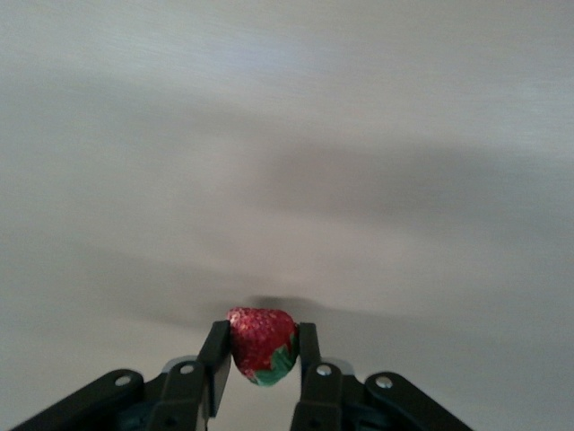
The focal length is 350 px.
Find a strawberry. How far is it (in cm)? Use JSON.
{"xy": [264, 332], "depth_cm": 13.9}
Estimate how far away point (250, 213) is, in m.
0.165
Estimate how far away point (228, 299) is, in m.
0.180
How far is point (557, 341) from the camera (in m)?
0.169
